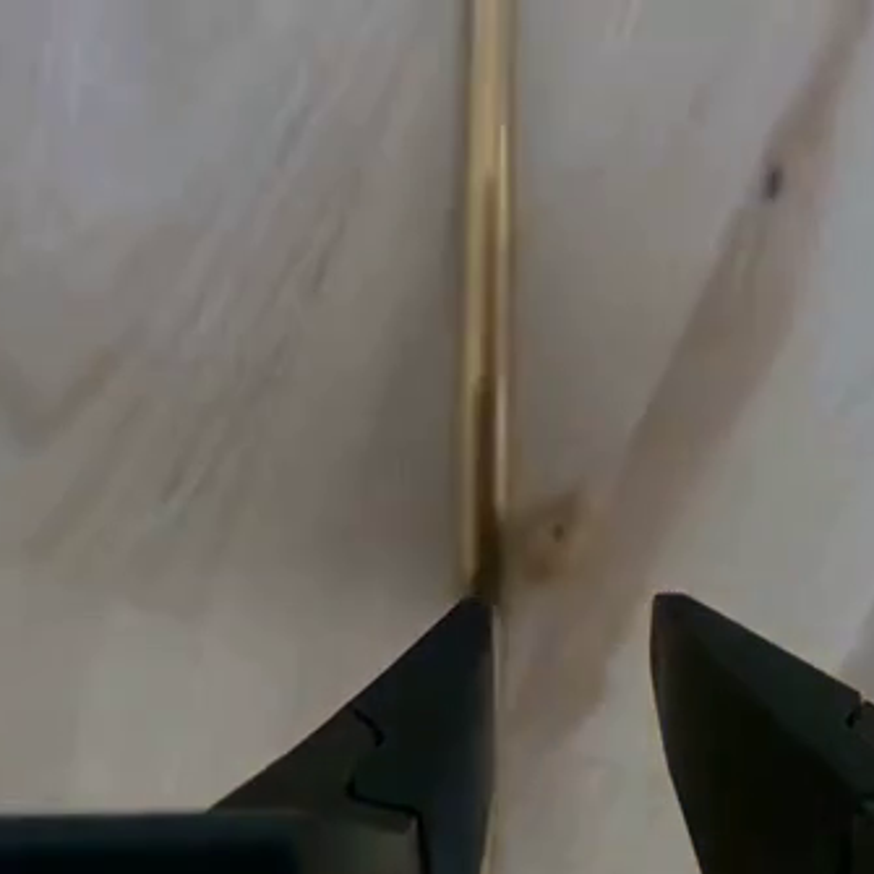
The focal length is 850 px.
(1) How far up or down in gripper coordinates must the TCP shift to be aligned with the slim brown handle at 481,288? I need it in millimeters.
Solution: Up: 41 millimeters.
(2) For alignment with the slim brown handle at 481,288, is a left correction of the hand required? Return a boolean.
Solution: true
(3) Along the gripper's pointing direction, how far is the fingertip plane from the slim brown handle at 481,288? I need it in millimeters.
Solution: Approximately 14 millimeters.
